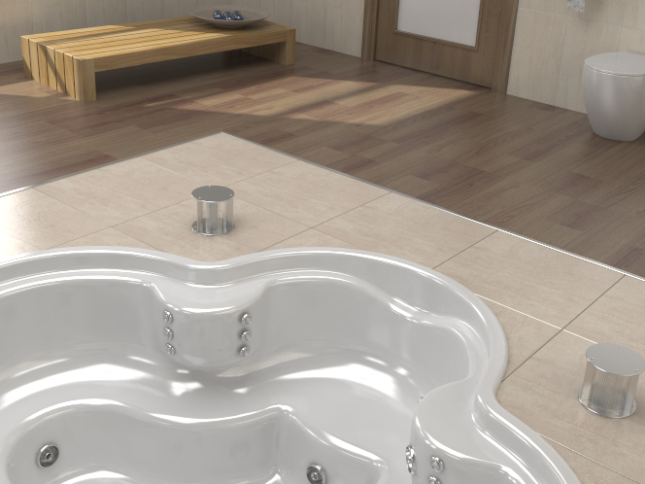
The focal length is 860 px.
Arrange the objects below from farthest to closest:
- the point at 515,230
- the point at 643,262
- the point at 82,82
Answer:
the point at 82,82 > the point at 515,230 > the point at 643,262

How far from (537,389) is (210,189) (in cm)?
138

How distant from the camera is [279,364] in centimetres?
298

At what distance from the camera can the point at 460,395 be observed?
92.3 inches

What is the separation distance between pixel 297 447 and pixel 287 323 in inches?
16.3

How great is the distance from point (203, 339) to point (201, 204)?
534 mm

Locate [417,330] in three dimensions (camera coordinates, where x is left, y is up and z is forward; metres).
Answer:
(-0.31, -0.29, 2.85)

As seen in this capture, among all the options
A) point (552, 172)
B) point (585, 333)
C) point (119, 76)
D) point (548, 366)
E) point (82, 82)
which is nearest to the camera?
point (548, 366)

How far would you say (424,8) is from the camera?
5.14 m

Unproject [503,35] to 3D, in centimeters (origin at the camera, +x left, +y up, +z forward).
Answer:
(-103, 117, 480)

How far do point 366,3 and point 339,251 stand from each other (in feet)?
9.38

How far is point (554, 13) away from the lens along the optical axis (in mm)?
4572

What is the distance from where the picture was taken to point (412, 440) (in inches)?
89.1

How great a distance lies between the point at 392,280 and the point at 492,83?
2.41m

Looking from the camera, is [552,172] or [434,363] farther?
[552,172]

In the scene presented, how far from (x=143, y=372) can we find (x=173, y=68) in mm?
2589

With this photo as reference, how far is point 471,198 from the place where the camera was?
11.4 ft

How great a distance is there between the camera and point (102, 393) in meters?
2.87

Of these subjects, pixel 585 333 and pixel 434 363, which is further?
pixel 434 363

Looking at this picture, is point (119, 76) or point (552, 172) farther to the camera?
point (119, 76)

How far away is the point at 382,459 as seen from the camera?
2.63 metres

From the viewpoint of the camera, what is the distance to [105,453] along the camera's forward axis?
2.88 m

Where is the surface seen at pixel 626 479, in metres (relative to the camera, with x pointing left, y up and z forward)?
(-0.70, -0.55, 1.99)
